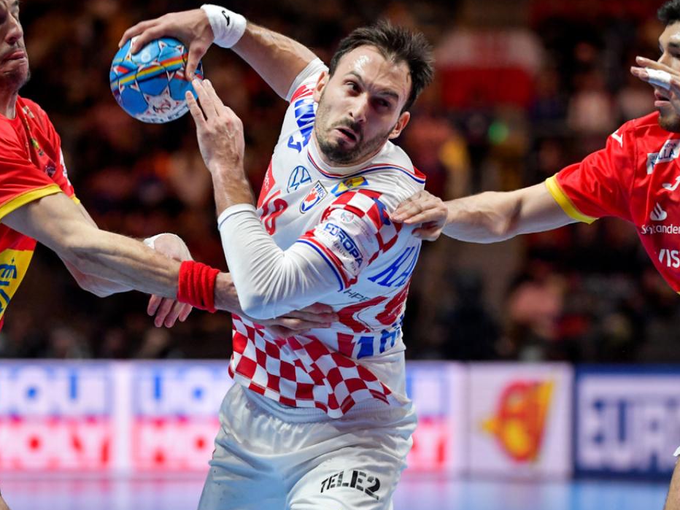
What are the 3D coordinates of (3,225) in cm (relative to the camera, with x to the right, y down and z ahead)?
(-125, -11, 817)

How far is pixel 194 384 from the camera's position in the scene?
67.7ft

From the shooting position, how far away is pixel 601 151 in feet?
31.5

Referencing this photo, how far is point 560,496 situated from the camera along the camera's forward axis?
1871cm

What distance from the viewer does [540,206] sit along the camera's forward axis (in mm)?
9621

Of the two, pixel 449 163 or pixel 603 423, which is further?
pixel 449 163

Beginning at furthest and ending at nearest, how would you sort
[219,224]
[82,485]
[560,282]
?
[560,282], [82,485], [219,224]

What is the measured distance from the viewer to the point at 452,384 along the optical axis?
20.8 meters

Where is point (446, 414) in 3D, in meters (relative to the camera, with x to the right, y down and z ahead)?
(1.00, 1.50, 20.76)

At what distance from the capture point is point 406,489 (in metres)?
19.3

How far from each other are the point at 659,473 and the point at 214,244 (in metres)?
6.39

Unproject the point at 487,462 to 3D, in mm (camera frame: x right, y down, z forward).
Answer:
(1386, 1944, 20712)

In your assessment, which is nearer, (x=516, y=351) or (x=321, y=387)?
(x=321, y=387)

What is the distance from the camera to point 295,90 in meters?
9.51

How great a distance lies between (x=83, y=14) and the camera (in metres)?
29.0

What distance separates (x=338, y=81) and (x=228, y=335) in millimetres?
14394

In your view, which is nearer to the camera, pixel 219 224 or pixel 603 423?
pixel 219 224

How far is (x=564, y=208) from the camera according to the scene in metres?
9.60

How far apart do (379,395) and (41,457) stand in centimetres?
1246

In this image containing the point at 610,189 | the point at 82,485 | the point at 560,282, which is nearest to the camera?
the point at 610,189

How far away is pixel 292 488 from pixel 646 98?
59.9 ft

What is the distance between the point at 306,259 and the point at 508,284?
59.9 ft

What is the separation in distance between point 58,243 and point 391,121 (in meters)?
1.40
